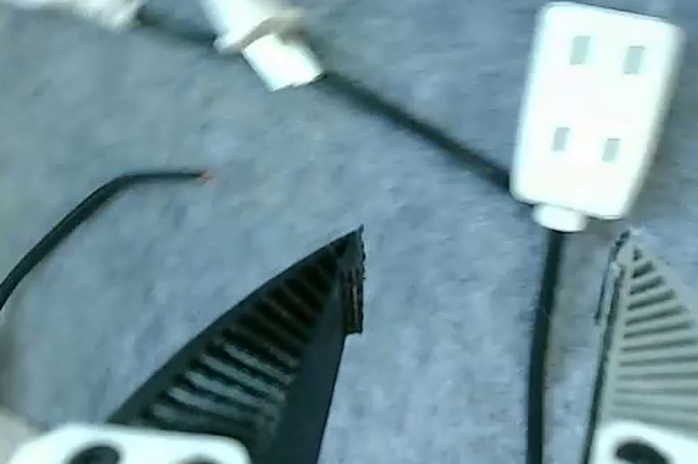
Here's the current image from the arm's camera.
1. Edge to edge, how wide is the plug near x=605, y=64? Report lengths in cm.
3.2 centimeters
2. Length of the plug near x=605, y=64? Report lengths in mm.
57 millimeters
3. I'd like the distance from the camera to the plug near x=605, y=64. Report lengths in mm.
148 millimeters
